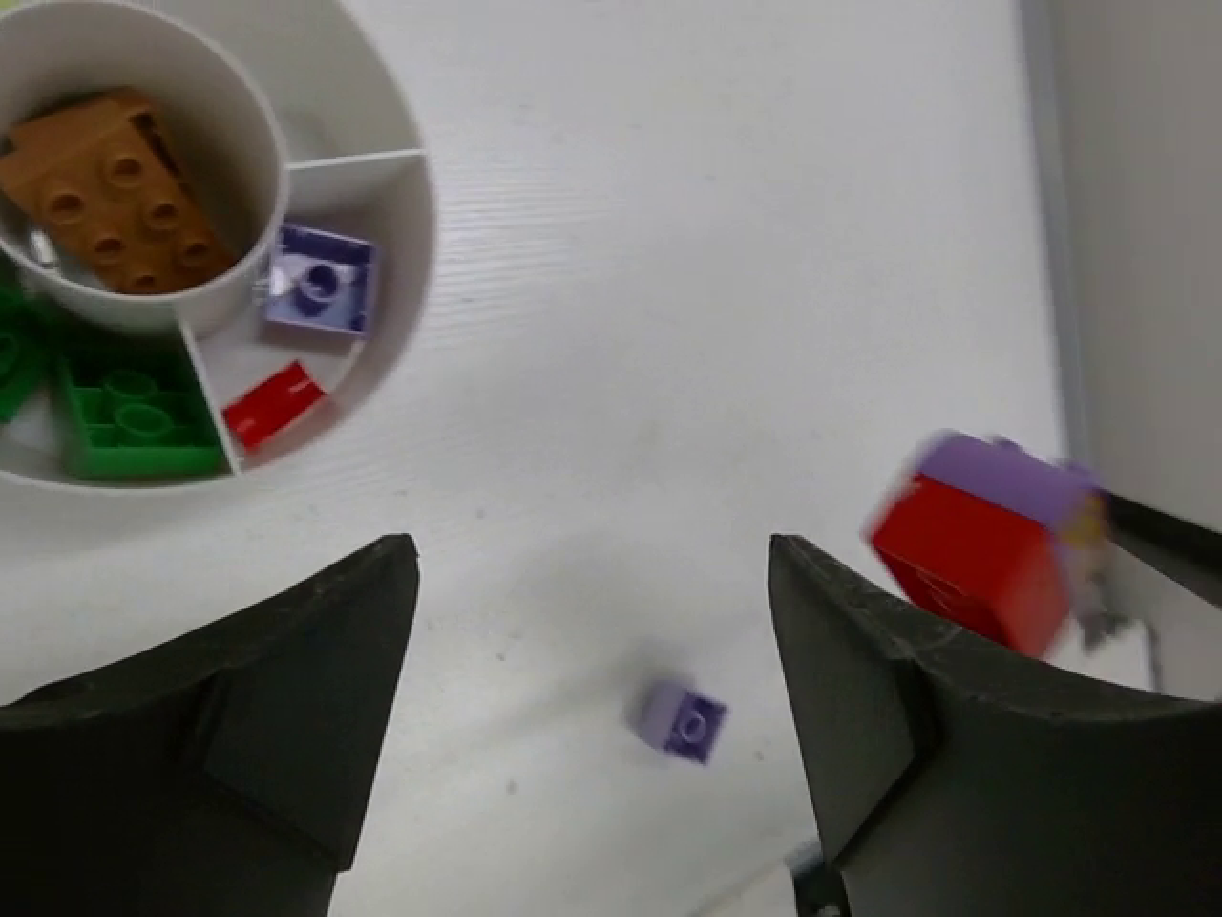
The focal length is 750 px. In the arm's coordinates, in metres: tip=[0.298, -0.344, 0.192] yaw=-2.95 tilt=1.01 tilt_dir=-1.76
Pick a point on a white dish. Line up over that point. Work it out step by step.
White dish: at (392, 230)
Where the gripper would land: (377, 517)
Gap right in the picture ≈ -0.012 m, ignoring height (the point only appears right of the landing spot because of the viewpoint)
Gap up in the picture ≈ 0.094 m
Picture right, in the arm's axes = (cos(yaw), sin(yaw)) = (cos(-2.95), sin(-2.95)) = (-0.982, -0.190)
Picture up, in the arm's axes = (-sin(yaw), cos(yaw)) = (0.190, -0.982)
Move = gap right · picture right + gap up · picture up = -0.012 · (-0.982, -0.190) + 0.094 · (0.190, -0.982) = (0.030, -0.090) m
Target = tip + move = (0.298, -0.344) + (0.030, -0.090) = (0.328, -0.434) m
Distance to move = √(0.030² + (-0.090)²) = 0.095 m
Lined up before the move (within 0.02 m)? 0.095 ≥ 0.02, so no
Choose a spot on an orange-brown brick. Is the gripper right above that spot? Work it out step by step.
Orange-brown brick: at (105, 182)
Where the gripper would land: (377, 517)
Gap right in the picture ≈ -0.087 m
Gap up in the picture ≈ 0.087 m
Picture right, in the arm's axes = (cos(yaw), sin(yaw)) = (cos(-2.95), sin(-2.95)) = (-0.982, -0.190)
Picture up, in the arm's axes = (-sin(yaw), cos(yaw)) = (0.190, -0.982)
Move = gap right · picture right + gap up · picture up = -0.087 · (-0.982, -0.190) + 0.087 · (0.190, -0.982) = (0.102, -0.069) m
Target = tip + move = (0.298, -0.344) + (0.102, -0.069) = (0.400, -0.413) m
Distance to move = √(0.102² + (-0.069)²) = 0.123 m
Lined up (within 0.02 m)? 0.123 ≥ 0.02, so no
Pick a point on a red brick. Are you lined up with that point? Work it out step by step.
Red brick: at (273, 402)
Where the gripper would land: (377, 517)
Gap right in the picture ≈ -0.044 m
Gap up in the picture ≈ 0.040 m
Picture right, in the arm's axes = (cos(yaw), sin(yaw)) = (cos(-2.95), sin(-2.95)) = (-0.982, -0.190)
Picture up, in the arm's axes = (-sin(yaw), cos(yaw)) = (0.190, -0.982)
Move = gap right · picture right + gap up · picture up = -0.044 · (-0.982, -0.190) + 0.040 · (0.190, -0.982) = (0.051, -0.031) m
Target = tip + move = (0.298, -0.344) + (0.051, -0.031) = (0.349, -0.375) m
Distance to move = √(0.051² + (-0.031)²) = 0.060 m
Lined up (within 0.02 m)? 0.060 ≥ 0.02, so no
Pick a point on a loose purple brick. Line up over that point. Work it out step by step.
Loose purple brick: at (682, 721)
Where the gripper would land: (377, 517)
Gap right in the picture ≈ 0.137 m
Gap up in the picture ≈ -0.099 m
Picture right, in the arm's axes = (cos(yaw), sin(yaw)) = (cos(-2.95), sin(-2.95)) = (-0.982, -0.190)
Picture up, in the arm's axes = (-sin(yaw), cos(yaw)) = (0.190, -0.982)
Move = gap right · picture right + gap up · picture up = 0.137 · (-0.982, -0.190) + (-0.099) · (0.190, -0.982) = (-0.153, 0.071) m
Target = tip + move = (0.298, -0.344) + (-0.153, 0.071) = (0.145, -0.273) m
Distance to move = √((-0.153)² + 0.071²) = 0.169 m
Lined up before the move (within 0.02 m)? 0.169 ≥ 0.02, so no
